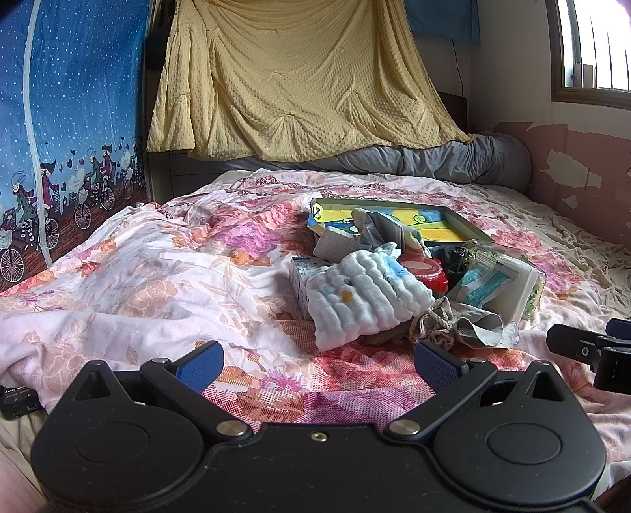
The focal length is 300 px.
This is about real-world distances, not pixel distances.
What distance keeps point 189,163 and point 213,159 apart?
0.232 m

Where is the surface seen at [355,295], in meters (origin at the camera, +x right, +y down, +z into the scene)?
(0.035, 0.022, 0.283)

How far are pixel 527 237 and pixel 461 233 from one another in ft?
0.676

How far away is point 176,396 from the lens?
0.234ft

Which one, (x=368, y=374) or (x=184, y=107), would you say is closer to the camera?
(x=368, y=374)

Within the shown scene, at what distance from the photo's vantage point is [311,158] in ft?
4.121

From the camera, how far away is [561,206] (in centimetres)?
99.3

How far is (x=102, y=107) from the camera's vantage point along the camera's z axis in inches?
31.28

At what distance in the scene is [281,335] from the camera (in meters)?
0.294

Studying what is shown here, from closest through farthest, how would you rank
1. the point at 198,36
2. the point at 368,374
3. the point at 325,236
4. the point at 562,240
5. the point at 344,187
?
the point at 368,374, the point at 325,236, the point at 562,240, the point at 344,187, the point at 198,36

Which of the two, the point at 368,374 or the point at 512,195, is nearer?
the point at 368,374

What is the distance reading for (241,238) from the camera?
1.641 ft

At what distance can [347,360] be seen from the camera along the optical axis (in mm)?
267

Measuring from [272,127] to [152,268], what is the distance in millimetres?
1149

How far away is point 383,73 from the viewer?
1.377 meters

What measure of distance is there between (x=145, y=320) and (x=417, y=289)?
0.810ft

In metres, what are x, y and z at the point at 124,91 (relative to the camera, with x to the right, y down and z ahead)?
(-0.867, -0.805, 0.911)

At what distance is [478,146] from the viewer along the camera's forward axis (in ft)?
4.050

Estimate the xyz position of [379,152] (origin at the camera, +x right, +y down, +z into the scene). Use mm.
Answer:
(275, -535, 1232)

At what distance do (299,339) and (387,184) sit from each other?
848 millimetres

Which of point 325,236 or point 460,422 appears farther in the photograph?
point 325,236

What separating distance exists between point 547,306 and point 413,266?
284 mm

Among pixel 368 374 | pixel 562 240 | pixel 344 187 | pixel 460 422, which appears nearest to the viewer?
pixel 460 422
